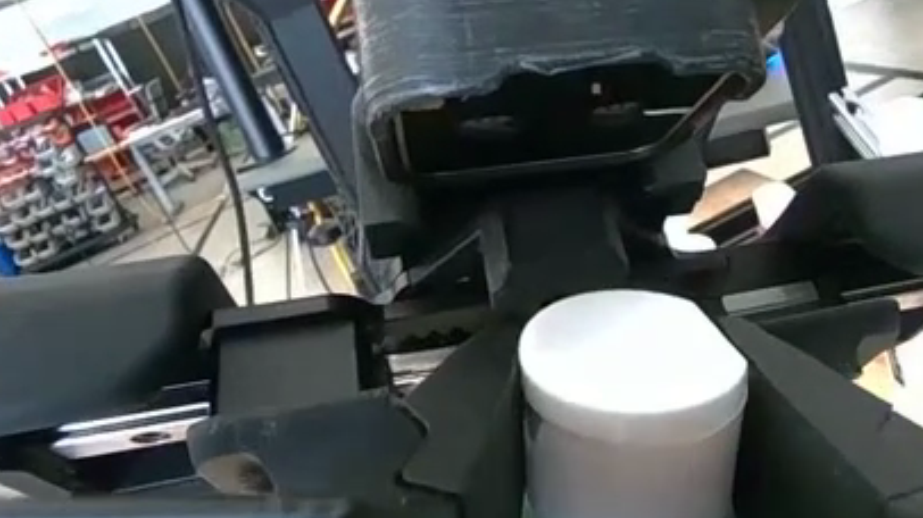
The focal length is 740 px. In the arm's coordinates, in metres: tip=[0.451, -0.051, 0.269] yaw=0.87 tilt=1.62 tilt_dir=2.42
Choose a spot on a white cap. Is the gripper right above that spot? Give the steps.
White cap: pixel (630, 362)
Going straight down, the gripper lands at: (622, 346)
Error right in the picture ~ 0.002 m
Error up in the picture ~ -0.019 m
Picture right, in the arm's axes = (cos(yaw), sin(yaw)) = (cos(0.87), sin(0.87)) = (0.645, 0.764)
Picture up, in the arm's axes = (-sin(yaw), cos(yaw)) = (-0.764, 0.645)
Move = error right * picture right + error up * picture up = 0.002 * (0.645, 0.764) + (-0.019) * (-0.764, 0.645) = (0.016, -0.011) m
Target = tip + move = (0.451, -0.051) + (0.016, -0.011) = (0.467, -0.062) m
Distance to move = sqrt(0.016**2 + (-0.011)**2) = 0.019 m
Lined up (within 0.02 m)? 0.019 < 0.02, so yes
